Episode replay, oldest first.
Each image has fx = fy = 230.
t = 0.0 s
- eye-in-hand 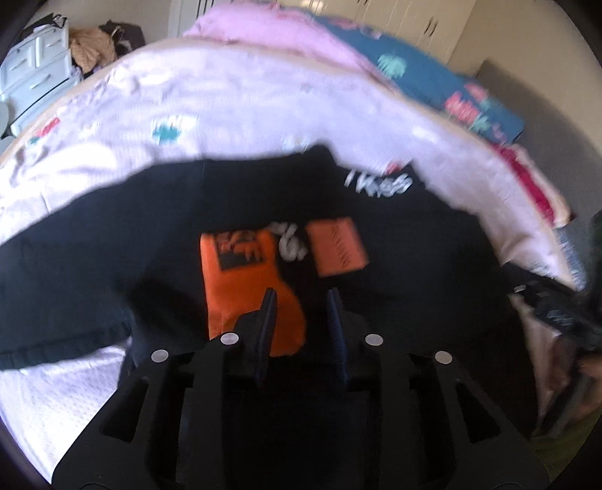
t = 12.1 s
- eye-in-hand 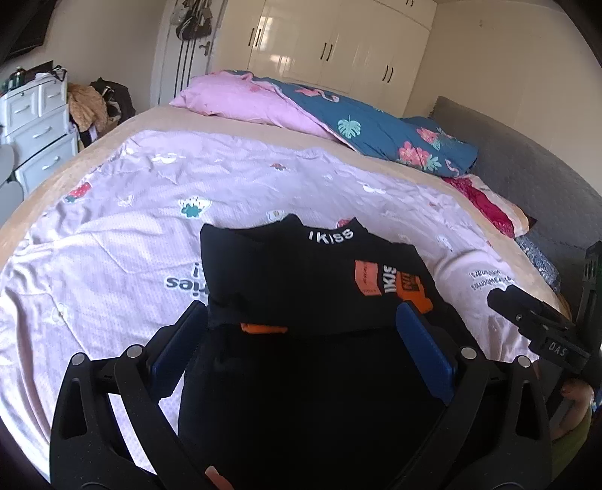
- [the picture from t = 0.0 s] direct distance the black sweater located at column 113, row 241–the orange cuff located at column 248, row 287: 10.9 cm.
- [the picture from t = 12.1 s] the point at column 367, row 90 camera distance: 229.5 cm.
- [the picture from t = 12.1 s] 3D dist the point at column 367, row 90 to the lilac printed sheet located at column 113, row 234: 291.5 cm.
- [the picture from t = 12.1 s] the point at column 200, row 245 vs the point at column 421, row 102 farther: The point at column 421, row 102.
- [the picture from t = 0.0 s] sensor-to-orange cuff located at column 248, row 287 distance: 14.1 cm.
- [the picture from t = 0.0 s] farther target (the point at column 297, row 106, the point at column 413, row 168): The point at column 297, row 106.
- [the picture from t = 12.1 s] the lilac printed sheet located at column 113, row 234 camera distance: 27.3 cm.
